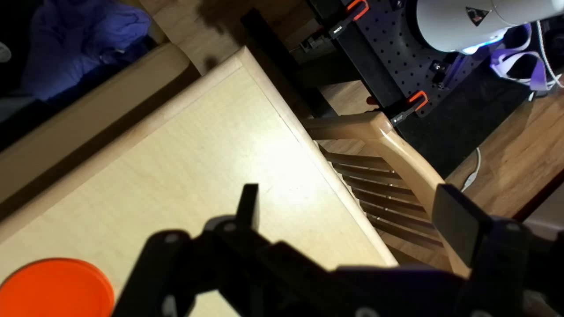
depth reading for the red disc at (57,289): 0.48 m
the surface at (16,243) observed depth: 0.47 m
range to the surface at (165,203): 0.52 m
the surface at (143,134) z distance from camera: 0.49 m
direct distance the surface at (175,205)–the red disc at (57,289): 0.20 m
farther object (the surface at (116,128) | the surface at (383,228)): The surface at (383,228)
